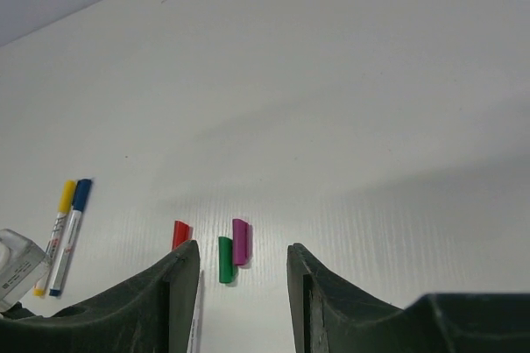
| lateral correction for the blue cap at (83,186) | Left |
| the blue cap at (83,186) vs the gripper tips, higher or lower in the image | Higher |
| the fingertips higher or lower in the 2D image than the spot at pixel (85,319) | Higher |
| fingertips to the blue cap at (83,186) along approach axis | 202 millimetres |
